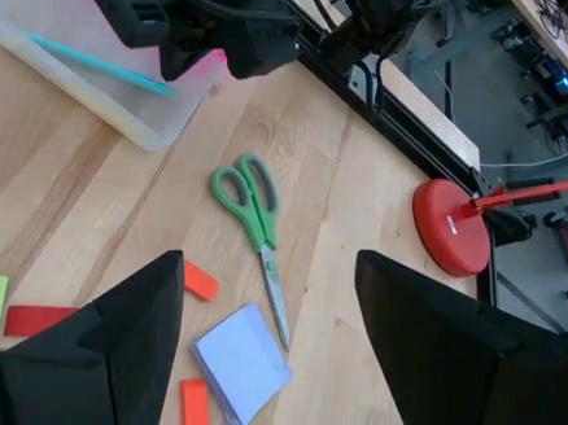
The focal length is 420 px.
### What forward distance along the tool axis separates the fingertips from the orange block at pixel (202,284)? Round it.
21 centimetres

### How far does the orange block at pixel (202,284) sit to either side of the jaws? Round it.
3 centimetres to the left

